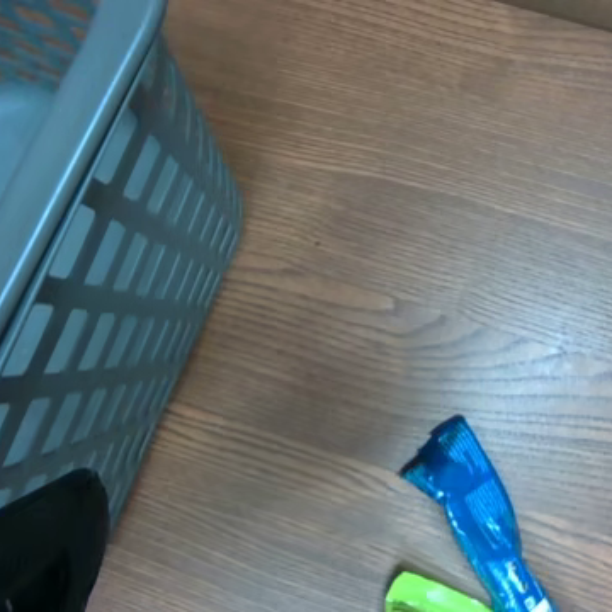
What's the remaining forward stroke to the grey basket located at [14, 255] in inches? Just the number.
2.7
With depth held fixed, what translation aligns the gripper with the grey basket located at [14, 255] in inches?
left 4.0, then up 0.8
